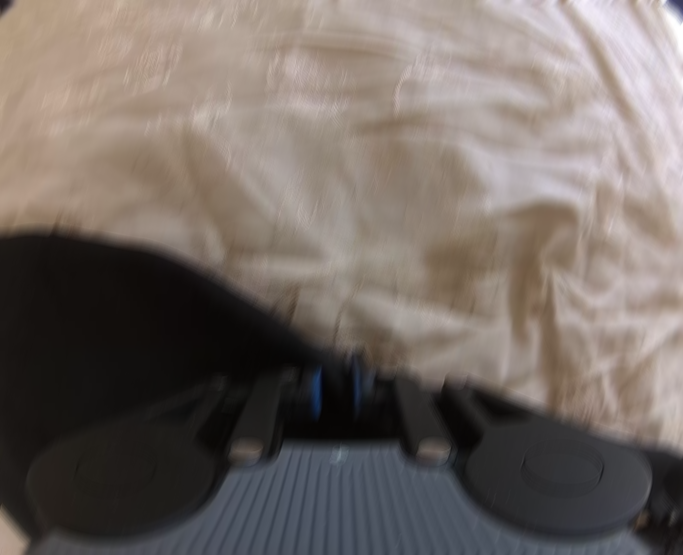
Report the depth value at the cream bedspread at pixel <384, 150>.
roughly 17.3 centimeters

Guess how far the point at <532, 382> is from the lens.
roughly 17.3 centimeters

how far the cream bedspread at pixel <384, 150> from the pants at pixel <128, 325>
roughly 17.6 centimeters

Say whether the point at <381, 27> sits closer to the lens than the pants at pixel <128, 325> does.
no

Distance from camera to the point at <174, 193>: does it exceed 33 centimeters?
no

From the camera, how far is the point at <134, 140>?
roughly 16.0 centimeters

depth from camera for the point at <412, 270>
roughly 17.3 centimeters

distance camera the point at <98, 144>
roughly 15.9 centimeters

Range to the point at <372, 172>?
roughly 17.2 centimeters

